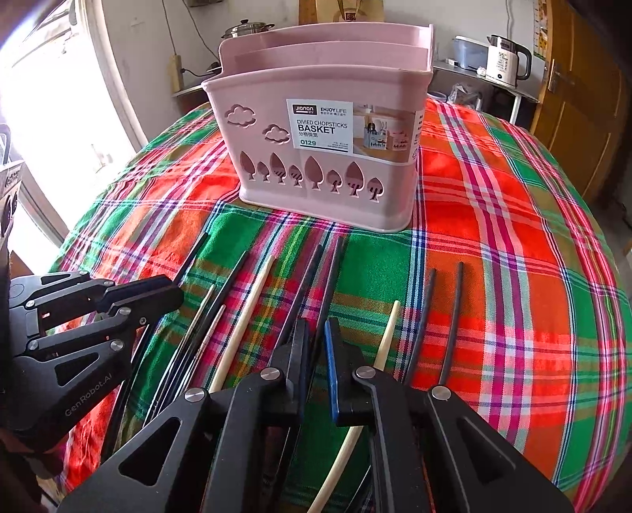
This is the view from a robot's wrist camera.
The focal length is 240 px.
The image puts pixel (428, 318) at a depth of 12.3 cm.
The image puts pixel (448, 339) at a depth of 11.3 cm.
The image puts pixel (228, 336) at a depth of 13.1 cm.
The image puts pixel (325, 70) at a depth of 9.0 cm.
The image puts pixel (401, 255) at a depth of 15.0 cm.
